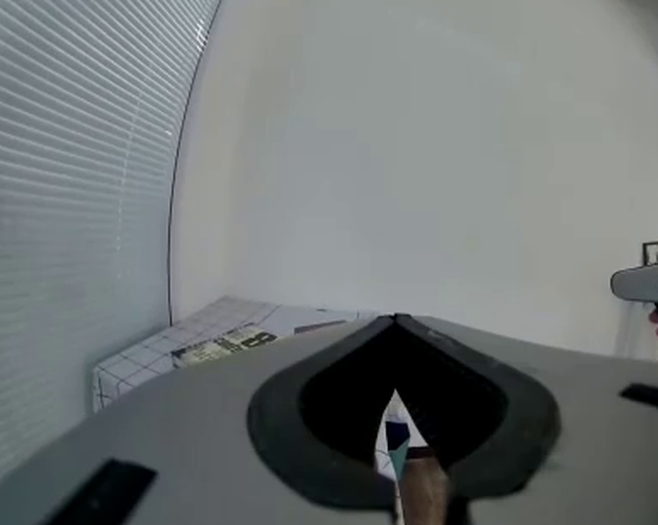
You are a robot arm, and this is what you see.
Operator: distance camera the spot at pixel x=349, y=279
1) 1887 millimetres
2) 945 millimetres
Robot: 2
Operator: Please estimate how far the spot at pixel x=262, y=201 lies from the spot at pixel x=578, y=192.
1) 1308 millimetres
2) 2843 millimetres
Robot: 1
Operator: How far does the spot at pixel x=347, y=150 sit from the spot at pixel x=415, y=264?
1) 488 millimetres
2) 836 millimetres
3) 285 millimetres
4) 1432 millimetres
Robot: 1
Operator: Tell me the distance from the viewpoint to the spot at pixel x=283, y=330.
1) 802 millimetres
2) 362 millimetres
3) 539 millimetres
Robot: 1
Operator: Give me the depth of the spot at pixel x=415, y=264.
1) 4917 millimetres
2) 897 millimetres
3) 2789 millimetres
4) 1582 millimetres
Robot: 2
Operator: What distance is the spot at pixel x=578, y=192 from the camera at?
1) 2172 millimetres
2) 1260 millimetres
3) 424 millimetres
4) 731 millimetres
Robot: 4
